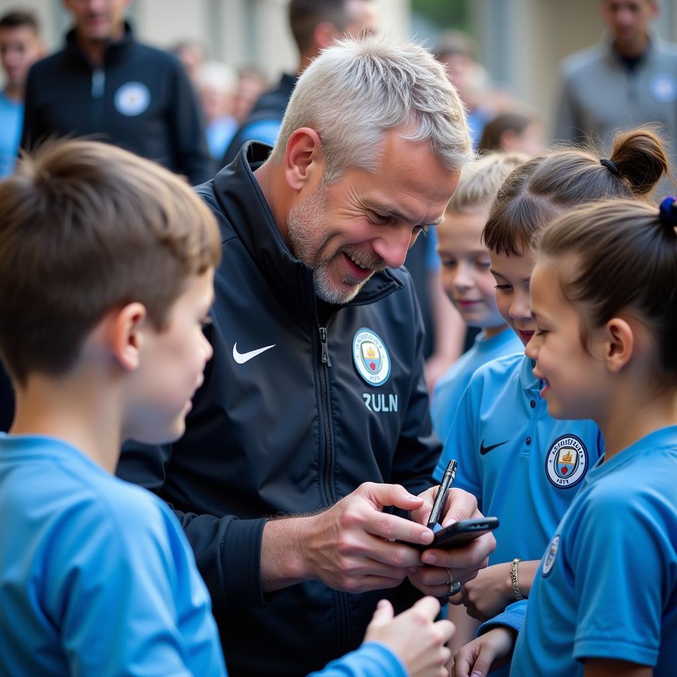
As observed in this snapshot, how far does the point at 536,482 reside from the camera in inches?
83.4

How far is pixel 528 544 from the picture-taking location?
2137mm

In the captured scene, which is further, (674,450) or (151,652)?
(674,450)

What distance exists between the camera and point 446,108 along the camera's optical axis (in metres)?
2.24

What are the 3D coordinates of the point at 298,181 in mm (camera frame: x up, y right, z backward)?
(371, -95, -2297)

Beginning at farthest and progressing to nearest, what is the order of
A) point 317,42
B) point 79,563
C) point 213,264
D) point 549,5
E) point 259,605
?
point 549,5, point 317,42, point 259,605, point 213,264, point 79,563

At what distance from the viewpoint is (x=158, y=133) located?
488 cm

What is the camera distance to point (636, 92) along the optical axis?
5980 mm

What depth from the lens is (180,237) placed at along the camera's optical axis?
4.65ft

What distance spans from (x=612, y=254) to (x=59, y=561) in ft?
3.31

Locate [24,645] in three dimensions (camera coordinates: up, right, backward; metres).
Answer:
(-0.41, -0.42, -1.30)

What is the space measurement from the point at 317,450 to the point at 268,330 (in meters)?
0.30

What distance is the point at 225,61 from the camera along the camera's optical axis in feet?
45.8

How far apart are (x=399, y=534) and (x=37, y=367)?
0.77 meters

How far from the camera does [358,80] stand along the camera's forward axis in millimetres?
2244

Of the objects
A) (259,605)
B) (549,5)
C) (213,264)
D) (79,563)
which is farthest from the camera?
(549,5)

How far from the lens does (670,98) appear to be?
6.00m

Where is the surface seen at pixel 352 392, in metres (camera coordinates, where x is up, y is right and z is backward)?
(-0.13, 0.03, -2.30)

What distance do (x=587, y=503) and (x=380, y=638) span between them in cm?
40

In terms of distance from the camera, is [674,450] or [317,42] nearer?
[674,450]

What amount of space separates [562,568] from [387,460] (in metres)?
0.86

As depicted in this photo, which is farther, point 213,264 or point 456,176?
point 456,176

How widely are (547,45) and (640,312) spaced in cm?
2014
